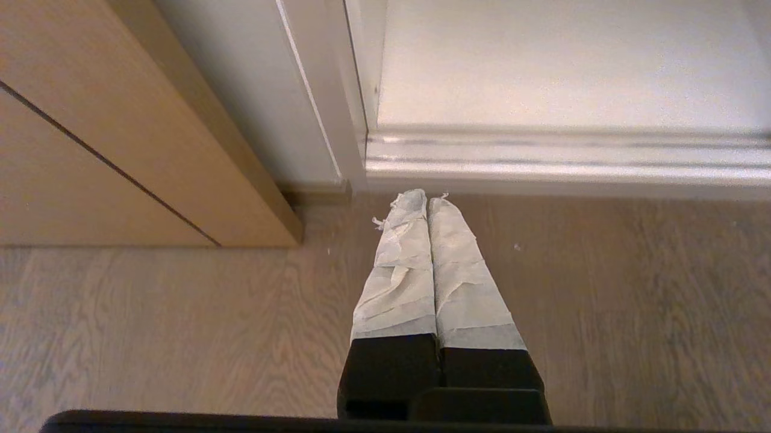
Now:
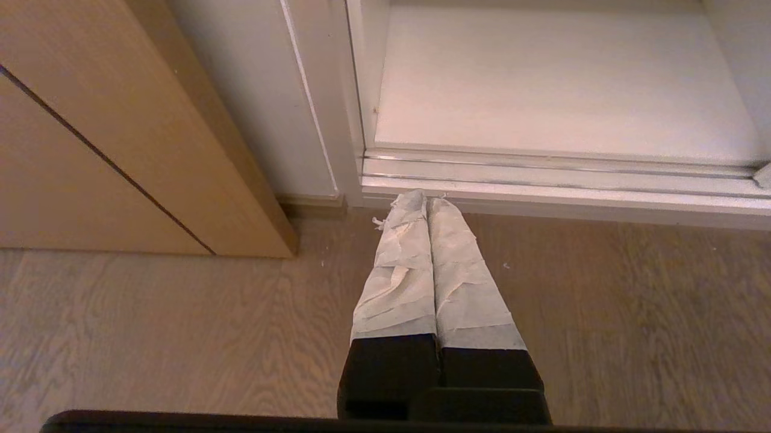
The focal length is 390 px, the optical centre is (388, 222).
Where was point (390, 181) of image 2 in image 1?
[395, 164]
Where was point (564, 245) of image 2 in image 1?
[576, 224]
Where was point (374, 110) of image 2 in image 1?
[376, 91]
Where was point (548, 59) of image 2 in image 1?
[556, 29]
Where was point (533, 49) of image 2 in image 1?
[541, 18]
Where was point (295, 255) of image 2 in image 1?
[300, 243]
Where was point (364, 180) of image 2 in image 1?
[367, 164]
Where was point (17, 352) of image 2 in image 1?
[32, 348]
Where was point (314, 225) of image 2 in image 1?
[318, 212]
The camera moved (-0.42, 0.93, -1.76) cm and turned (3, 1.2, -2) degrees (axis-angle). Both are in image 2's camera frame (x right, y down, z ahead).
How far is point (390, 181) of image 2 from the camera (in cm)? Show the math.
Same point in image 1: (395, 164)
Lens distortion: small
Without the rotation = (395, 164) rotated by (-3, -1.2, 2) degrees = (388, 185)
Parallax in y = 185 - 181 = 4 px, too small to triangulate
Depth ≈ 76.4 cm
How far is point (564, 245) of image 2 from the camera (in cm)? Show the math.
Same point in image 1: (576, 224)
Lens distortion: small
Without the rotation = (576, 224) rotated by (-3, -1.2, 2) degrees = (566, 251)
Parallax in y = 251 - 245 = 6 px, too small to triangulate
Depth ≈ 77.3 cm
